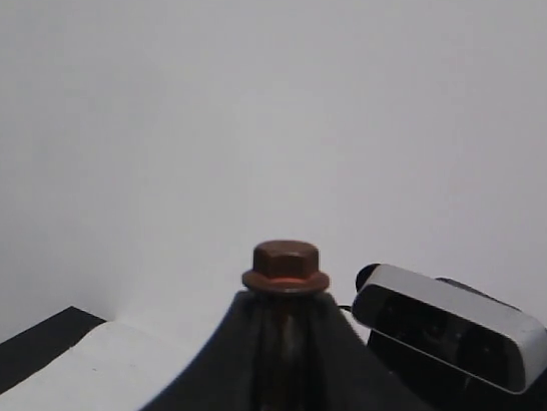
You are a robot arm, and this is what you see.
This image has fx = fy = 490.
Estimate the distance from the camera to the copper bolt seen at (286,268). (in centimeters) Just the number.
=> 11.2
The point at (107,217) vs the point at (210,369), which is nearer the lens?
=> point at (210,369)
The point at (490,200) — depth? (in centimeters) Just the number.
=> 53.9
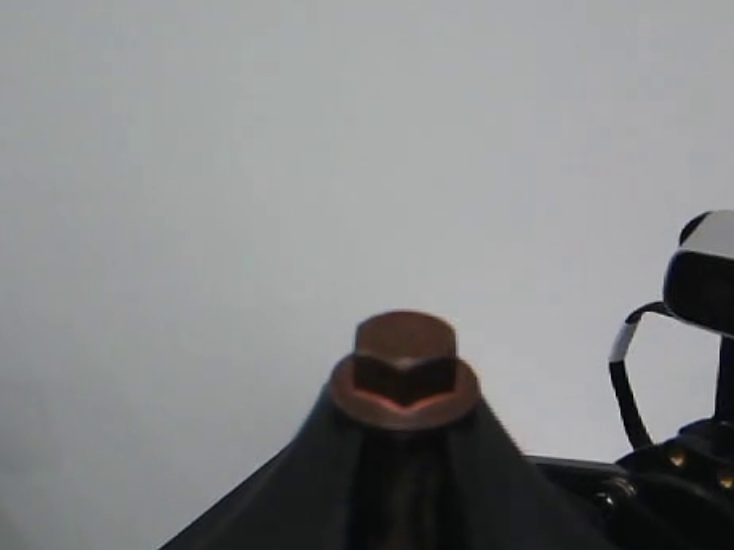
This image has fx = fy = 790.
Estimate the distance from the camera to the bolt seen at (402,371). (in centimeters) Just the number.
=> 10.1
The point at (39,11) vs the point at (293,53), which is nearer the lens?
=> point at (293,53)
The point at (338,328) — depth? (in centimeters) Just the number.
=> 78.9
